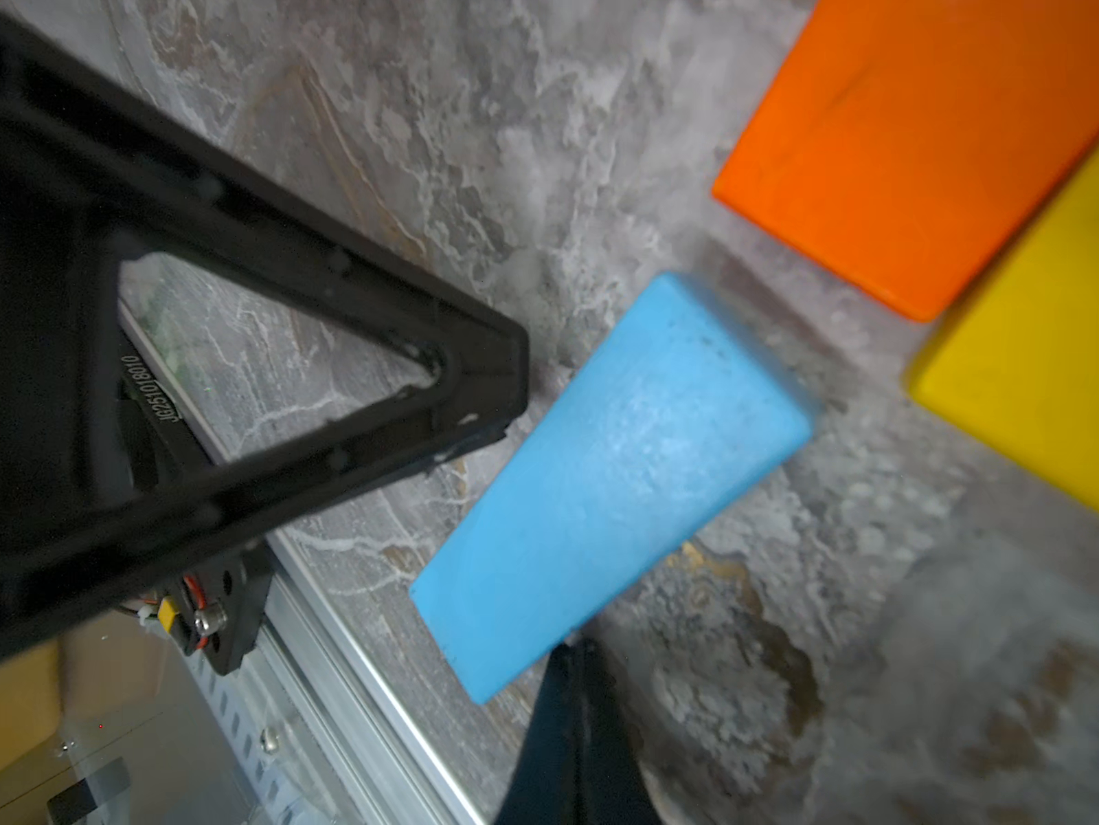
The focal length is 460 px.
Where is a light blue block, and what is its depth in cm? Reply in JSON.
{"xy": [681, 414], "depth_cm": 6.3}
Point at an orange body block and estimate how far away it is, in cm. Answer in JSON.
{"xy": [932, 110], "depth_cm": 4.5}
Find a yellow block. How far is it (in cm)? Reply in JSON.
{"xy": [1097, 362], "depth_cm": 4.1}
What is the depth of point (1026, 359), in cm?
4.4
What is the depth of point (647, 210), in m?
0.076
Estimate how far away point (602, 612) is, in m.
0.093
